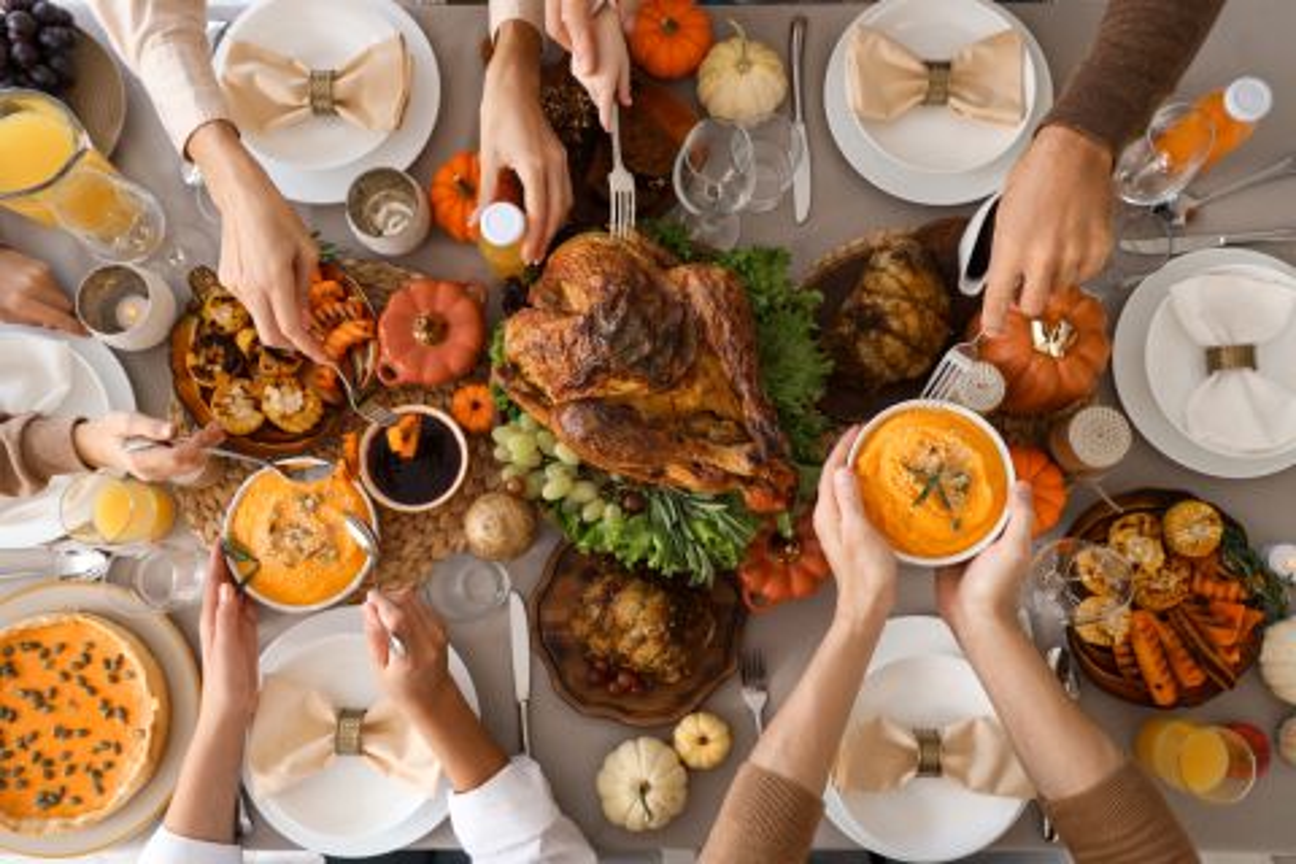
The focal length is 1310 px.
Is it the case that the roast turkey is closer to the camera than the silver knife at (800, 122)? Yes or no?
Yes
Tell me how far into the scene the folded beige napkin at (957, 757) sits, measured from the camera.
1.35 m
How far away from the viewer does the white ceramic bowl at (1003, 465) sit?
1.29 m
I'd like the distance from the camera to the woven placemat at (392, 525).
1.41 m
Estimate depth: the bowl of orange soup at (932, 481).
1.28 m
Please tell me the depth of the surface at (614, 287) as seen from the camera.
1.26 m
